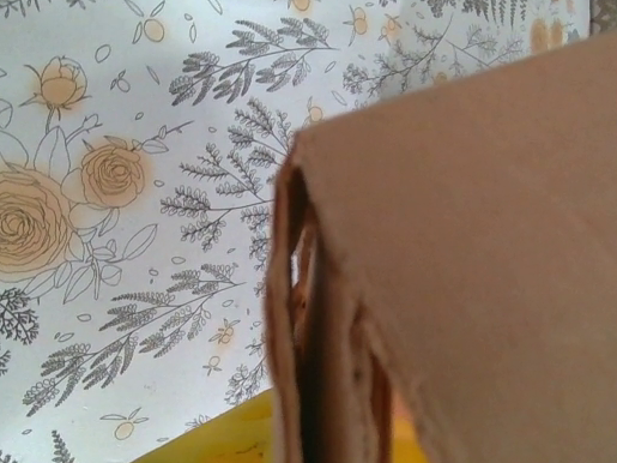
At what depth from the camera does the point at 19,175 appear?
0.173 m

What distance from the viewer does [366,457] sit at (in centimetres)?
6.1

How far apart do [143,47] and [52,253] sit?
9.4 centimetres

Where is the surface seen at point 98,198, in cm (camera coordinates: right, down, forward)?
(-8.7, -1.4, 19.3)

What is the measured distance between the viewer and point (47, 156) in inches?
7.05

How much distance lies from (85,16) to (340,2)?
147 mm

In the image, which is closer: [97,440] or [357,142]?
[357,142]

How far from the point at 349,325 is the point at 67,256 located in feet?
0.531

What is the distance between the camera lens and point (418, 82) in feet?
1.085

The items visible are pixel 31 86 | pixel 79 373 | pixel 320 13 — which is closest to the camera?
pixel 31 86

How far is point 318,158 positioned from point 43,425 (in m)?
0.184

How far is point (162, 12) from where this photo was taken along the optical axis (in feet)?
0.671

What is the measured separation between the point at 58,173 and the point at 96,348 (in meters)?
0.075

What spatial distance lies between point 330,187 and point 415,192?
12 mm

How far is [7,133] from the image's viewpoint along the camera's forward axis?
0.170m

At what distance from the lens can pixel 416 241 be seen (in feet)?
0.208

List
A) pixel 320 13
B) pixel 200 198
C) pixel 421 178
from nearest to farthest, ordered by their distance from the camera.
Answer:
pixel 421 178 → pixel 200 198 → pixel 320 13

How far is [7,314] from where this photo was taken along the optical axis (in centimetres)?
17.4

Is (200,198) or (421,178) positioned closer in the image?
(421,178)

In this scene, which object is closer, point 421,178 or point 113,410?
point 421,178

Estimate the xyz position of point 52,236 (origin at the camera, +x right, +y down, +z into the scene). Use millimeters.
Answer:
(-101, 2, 182)

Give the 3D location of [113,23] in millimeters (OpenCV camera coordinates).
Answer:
(-80, -85, 191)

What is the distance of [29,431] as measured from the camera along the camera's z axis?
0.599 ft
